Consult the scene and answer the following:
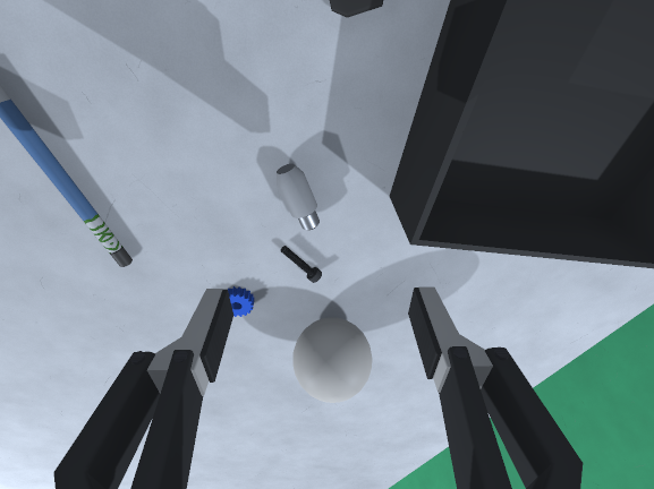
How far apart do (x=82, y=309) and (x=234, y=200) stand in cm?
17.5

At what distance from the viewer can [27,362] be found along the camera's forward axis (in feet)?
1.00

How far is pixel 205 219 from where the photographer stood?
0.22 m

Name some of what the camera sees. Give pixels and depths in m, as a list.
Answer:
- bolt (312,272): 0.244 m
- ball (332,360): 0.238 m
- plug (297,196): 0.191 m
- gear (243,300): 0.257 m
- bin (555,117): 0.185 m
- pen (44,157): 0.178 m

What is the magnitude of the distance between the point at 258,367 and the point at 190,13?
0.30 m

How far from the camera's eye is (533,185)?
21.2cm

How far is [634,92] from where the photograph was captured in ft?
0.58

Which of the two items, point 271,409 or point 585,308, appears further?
point 271,409

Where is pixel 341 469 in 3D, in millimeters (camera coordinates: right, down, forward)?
(23, 362, 521)

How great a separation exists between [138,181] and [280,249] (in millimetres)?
103

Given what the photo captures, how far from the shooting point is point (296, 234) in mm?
231

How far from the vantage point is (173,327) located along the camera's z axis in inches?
11.27

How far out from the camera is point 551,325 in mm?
315

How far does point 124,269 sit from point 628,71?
1.143 ft

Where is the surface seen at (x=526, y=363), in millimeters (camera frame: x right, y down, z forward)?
(221, 132, 356)

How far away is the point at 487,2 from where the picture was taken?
0.12 m

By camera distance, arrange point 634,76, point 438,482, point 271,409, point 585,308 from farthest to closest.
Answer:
point 438,482, point 271,409, point 585,308, point 634,76
